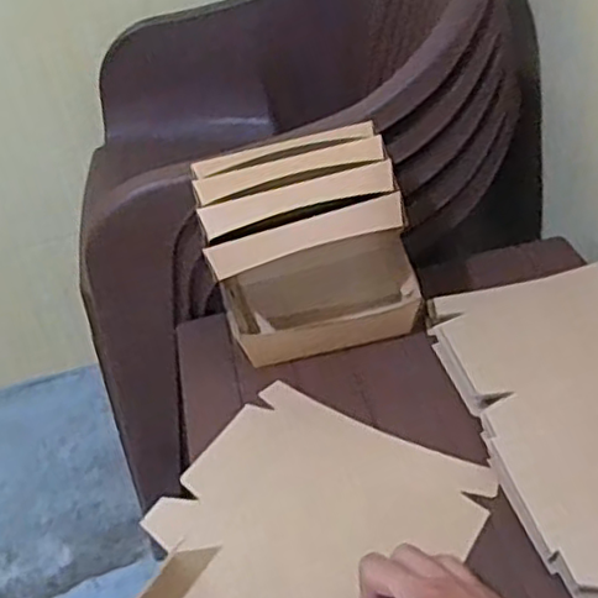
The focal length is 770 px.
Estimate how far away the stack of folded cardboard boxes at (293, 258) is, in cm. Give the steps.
Opposite edges: (284, 140), (333, 352)
Physical size ≈ 21.5 cm
Size in the image = √((333 - 284)² + (352 - 140)²) = 218 px
Distance = focal length · physical size / size in the image = 770 · 21.5 / 218 = 75.9 cm
